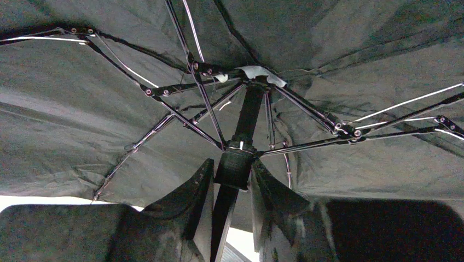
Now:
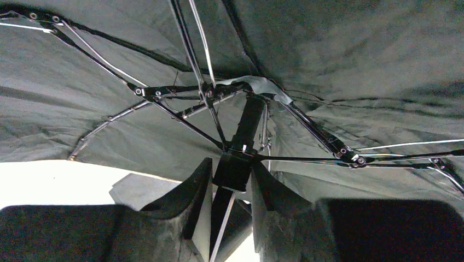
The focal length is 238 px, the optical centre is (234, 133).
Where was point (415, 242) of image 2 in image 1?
on the gripper
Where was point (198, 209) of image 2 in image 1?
on the gripper
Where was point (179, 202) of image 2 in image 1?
on the gripper
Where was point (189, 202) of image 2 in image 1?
on the gripper
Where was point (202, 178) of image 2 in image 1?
on the gripper
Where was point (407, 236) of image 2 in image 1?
on the gripper
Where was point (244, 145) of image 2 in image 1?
moved
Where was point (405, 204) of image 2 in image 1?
on the gripper
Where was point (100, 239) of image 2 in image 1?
on the gripper
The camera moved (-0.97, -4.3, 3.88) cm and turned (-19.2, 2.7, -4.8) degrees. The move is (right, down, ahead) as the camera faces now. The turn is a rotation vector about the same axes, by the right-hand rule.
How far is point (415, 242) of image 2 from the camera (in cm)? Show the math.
Match in image 1: it moves with the camera, so can't triangulate
Estimated depth ≈ 3.0 cm
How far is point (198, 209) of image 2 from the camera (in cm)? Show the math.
Match in image 1: it moves with the camera, so can't triangulate
Estimated depth ≈ 7.5 cm
